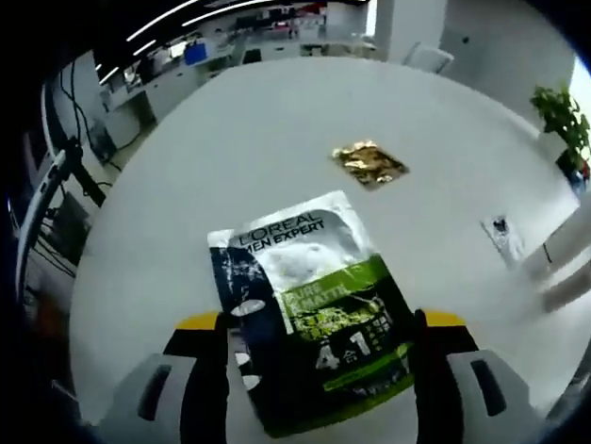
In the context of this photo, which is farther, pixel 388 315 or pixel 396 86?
pixel 396 86

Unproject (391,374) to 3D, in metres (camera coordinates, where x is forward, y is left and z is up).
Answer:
(0.085, -0.057, -0.094)

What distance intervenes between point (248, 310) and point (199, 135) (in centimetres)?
28.1

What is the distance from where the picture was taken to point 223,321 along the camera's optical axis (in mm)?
93

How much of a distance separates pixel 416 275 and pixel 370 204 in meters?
0.07

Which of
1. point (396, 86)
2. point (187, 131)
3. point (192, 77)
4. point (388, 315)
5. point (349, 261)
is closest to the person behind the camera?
point (388, 315)

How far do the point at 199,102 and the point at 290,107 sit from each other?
11.25 inches

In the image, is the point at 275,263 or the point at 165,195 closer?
the point at 275,263

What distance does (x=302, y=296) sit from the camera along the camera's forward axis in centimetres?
12.3

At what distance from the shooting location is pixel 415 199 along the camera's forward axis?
0.16m

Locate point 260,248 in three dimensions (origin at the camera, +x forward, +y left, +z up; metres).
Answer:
(0.148, 0.026, -0.020)

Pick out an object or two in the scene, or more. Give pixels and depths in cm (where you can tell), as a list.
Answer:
- small clear sachet (502, 238)
- white table (228, 156): 22.5 cm
- gold foil sachet (368, 163): 19.6 cm

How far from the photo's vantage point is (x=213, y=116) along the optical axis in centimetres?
31.5

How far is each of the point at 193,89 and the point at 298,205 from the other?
8.059ft

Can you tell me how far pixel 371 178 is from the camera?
18.2 cm

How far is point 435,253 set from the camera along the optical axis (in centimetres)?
13.1

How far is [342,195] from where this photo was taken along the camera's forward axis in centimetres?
17.3

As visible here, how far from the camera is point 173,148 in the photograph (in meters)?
0.27
